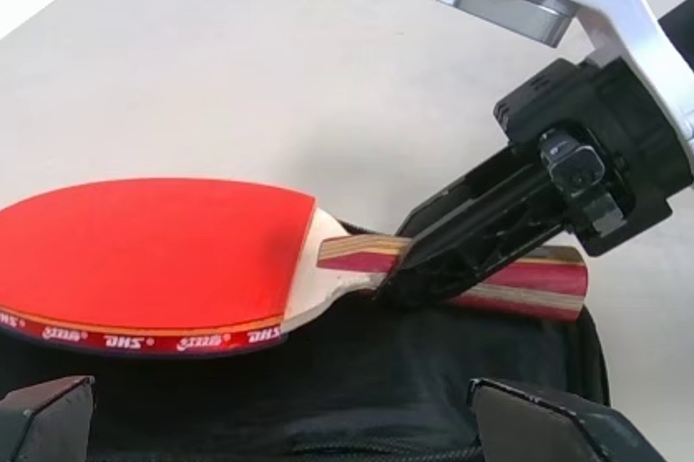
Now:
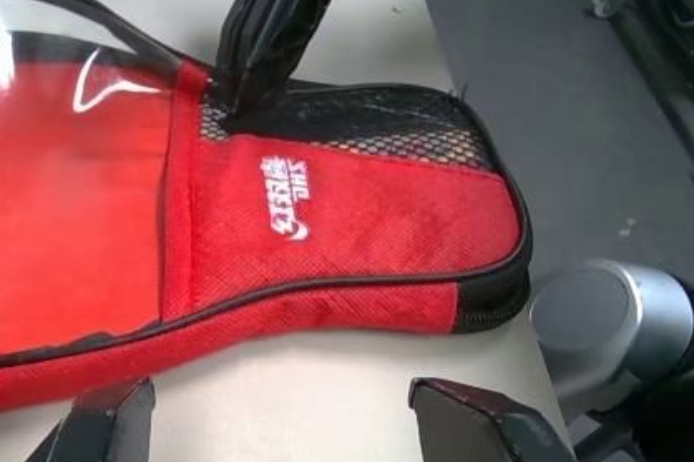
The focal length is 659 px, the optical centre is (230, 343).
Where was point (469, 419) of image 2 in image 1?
on the gripper
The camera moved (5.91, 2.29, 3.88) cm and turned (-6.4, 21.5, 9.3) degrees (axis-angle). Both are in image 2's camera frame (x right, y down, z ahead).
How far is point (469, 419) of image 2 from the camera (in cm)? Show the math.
In image 1: it moves with the camera, so can't triangulate
Depth by eye ~ 8.3 cm
